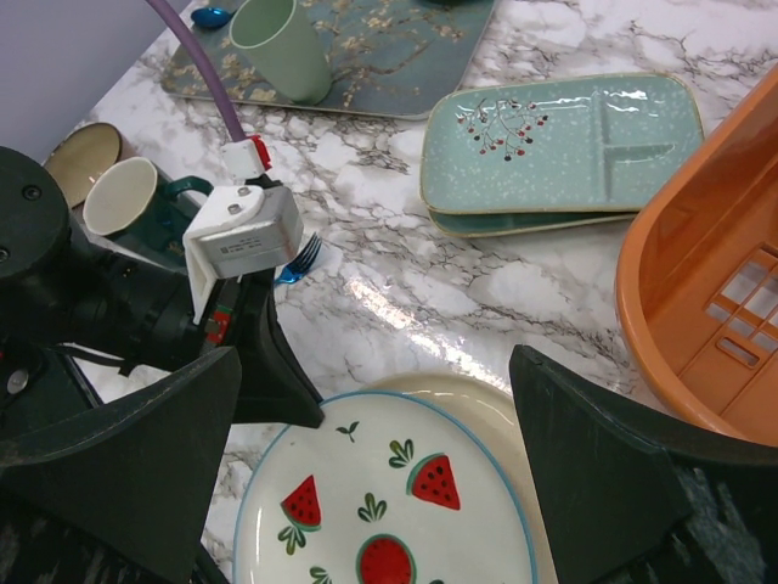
Q1. Which is positioned farther from the gripper's fingertips, the dark mug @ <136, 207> or the watermelon-patterned dish @ <387, 495>?
a: the dark mug b: the watermelon-patterned dish
A1. a: the dark mug

Q2. which way does the watermelon-patterned dish @ <387, 495> move in the image to get to the plate @ <590, 142>, up or down?
a: down b: up
A2. b: up

Q3. The plate @ <590, 142> stays put; if you carried the watermelon-patterned dish @ <387, 495> there, would you move it right or left across the image?
a: right b: left
A3. a: right

Q4. Along the gripper's pointing axis, does a displacement of 200 mm bring the fingertips beyond the plane level with the plate @ <590, 142>?
a: No b: Yes
A4. a: No

